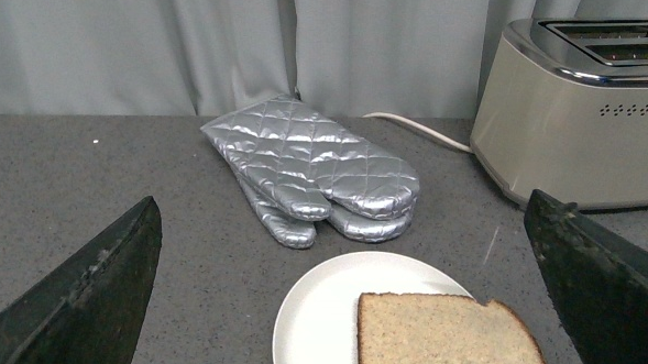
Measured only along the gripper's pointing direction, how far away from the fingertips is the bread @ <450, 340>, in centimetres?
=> It's 14.0 cm.
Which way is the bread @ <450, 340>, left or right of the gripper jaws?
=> Looks like right.
